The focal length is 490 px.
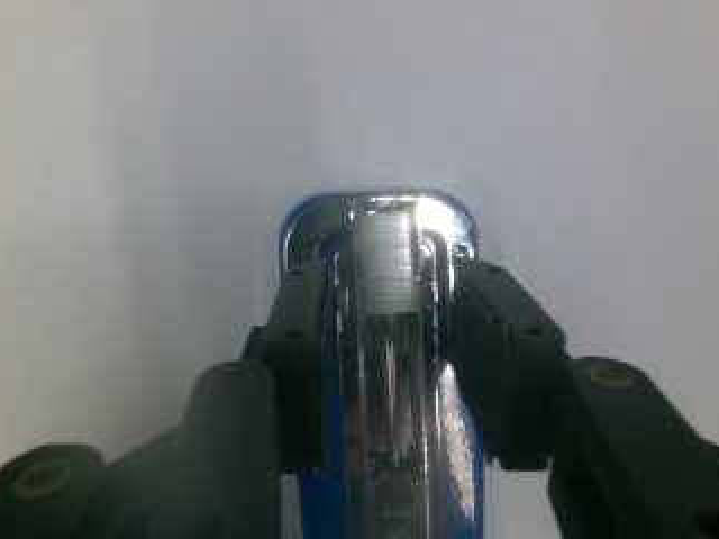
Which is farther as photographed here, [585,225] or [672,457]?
[585,225]

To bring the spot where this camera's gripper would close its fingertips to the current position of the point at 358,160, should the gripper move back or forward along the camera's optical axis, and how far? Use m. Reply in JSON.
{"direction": "forward", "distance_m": 0.036}

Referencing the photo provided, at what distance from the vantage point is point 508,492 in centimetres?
14.6

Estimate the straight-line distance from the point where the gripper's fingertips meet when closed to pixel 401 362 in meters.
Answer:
0.02

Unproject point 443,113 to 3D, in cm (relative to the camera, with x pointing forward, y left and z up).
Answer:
(15.0, -2.6, 4.8)

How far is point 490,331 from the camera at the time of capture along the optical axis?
8.0 cm

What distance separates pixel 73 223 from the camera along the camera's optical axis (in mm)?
147

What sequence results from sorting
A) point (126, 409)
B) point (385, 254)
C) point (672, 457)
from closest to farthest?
point (672, 457), point (385, 254), point (126, 409)

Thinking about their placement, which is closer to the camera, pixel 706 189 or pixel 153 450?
pixel 153 450

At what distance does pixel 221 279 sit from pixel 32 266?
5.8cm

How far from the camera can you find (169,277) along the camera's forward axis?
0.15 meters

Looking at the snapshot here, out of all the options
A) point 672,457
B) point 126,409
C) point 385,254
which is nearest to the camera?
point 672,457

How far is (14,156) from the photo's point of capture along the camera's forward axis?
0.15m

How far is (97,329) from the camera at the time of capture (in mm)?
146

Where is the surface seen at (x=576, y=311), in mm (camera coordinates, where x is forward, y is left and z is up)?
(148, -65, -12)

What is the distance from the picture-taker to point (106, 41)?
149mm

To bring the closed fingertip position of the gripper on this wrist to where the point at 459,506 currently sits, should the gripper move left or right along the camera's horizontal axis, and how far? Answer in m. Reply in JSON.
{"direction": "right", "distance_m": 0.021}

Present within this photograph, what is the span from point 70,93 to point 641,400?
16.8 cm

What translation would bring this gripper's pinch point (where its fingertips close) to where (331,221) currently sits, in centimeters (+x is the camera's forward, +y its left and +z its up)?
(1.9, 1.4, 1.9)

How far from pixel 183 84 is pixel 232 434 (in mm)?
125

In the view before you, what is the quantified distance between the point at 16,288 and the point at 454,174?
138mm

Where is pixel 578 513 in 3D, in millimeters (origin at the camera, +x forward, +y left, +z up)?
(63, -28, -31)

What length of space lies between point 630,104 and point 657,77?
0.039ft

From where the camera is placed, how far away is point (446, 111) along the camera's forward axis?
0.492 ft

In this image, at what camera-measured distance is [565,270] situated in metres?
0.15

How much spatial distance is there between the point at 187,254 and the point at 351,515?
0.284 feet
